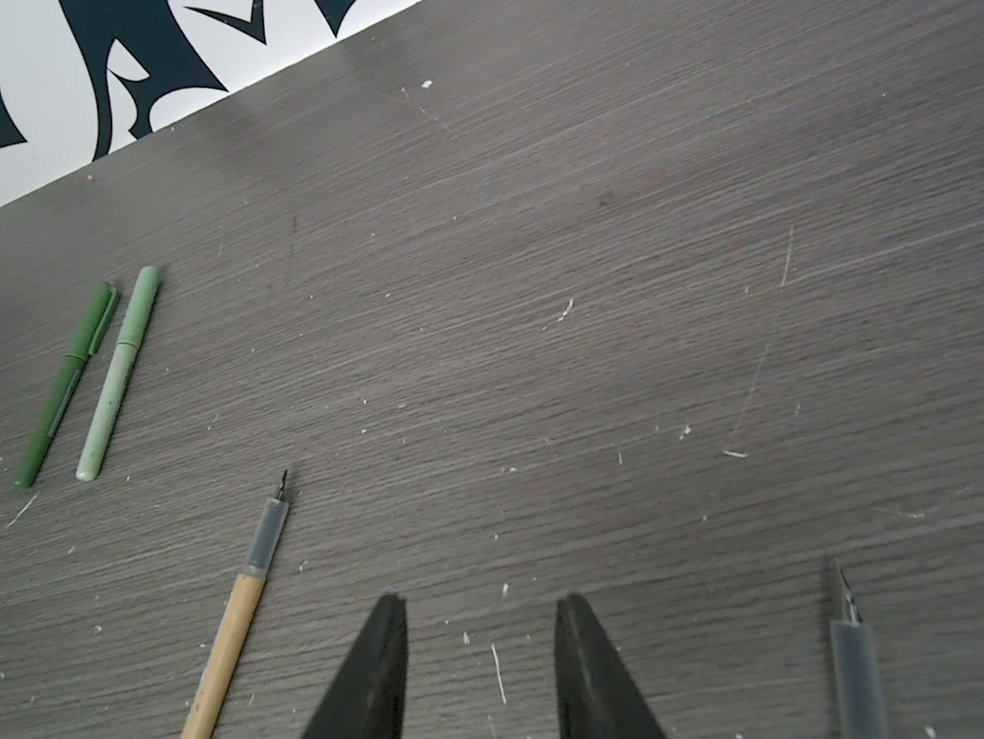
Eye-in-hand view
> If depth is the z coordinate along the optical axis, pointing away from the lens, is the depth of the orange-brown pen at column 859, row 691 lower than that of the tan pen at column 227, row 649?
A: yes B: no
A: yes
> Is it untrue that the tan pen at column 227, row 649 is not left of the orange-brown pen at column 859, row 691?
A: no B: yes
B: yes
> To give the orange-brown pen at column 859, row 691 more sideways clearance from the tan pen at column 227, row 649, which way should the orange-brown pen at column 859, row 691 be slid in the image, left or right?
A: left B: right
B: right
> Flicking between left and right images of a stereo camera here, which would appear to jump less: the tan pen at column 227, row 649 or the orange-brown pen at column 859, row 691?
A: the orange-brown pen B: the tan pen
B: the tan pen
